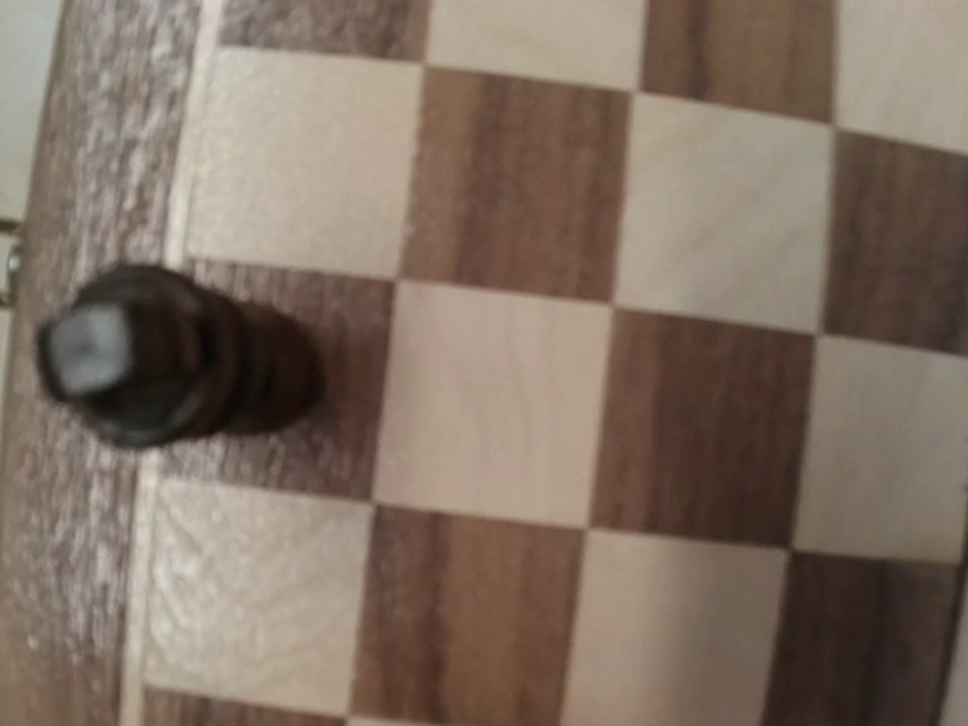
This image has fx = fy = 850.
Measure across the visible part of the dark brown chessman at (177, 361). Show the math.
Physical span ≈ 1.5 cm
Endpoints: (166, 270), (188, 439)
Span in the image = √((188 − 166)² + (439 − 270)²) = 170 px
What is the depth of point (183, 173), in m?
0.115
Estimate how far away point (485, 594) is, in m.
0.115
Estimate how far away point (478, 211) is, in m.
0.115
